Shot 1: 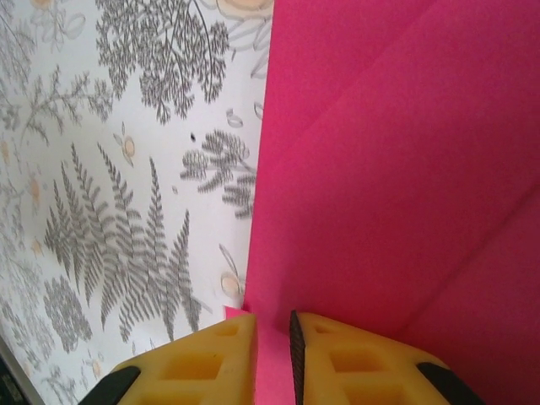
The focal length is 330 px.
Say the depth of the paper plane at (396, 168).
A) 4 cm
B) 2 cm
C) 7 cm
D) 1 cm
C
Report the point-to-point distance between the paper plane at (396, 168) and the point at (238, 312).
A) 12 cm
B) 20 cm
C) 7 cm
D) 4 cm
C
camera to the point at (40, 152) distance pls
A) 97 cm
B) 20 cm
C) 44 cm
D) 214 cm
B
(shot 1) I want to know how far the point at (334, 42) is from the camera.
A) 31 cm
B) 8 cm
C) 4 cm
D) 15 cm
B
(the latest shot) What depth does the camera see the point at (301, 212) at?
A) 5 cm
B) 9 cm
B
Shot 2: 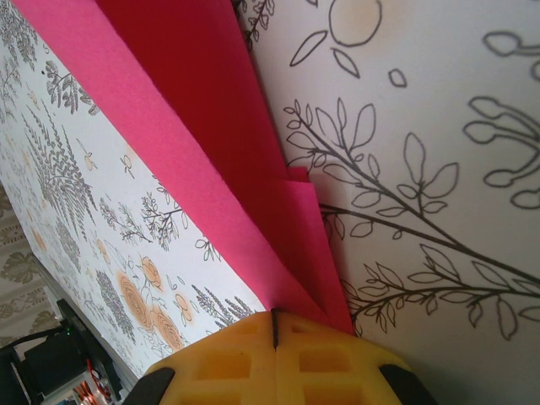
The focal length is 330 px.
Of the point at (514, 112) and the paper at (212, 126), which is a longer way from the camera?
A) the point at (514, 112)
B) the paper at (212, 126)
B
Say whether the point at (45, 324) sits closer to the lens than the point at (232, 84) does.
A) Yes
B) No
B
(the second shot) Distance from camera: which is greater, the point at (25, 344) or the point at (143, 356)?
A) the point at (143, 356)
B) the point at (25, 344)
B
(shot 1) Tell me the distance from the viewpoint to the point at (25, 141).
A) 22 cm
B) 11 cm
A
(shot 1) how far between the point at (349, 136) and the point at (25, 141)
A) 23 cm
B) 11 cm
A
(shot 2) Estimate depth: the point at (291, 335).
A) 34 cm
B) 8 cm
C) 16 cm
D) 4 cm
B
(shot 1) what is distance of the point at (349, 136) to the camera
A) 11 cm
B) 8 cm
B
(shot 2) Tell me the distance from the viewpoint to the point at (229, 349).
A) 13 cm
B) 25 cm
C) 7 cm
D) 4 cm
C
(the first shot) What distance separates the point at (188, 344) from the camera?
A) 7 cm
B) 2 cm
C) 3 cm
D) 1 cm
A
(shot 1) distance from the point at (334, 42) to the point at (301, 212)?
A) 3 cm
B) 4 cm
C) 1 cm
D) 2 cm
B
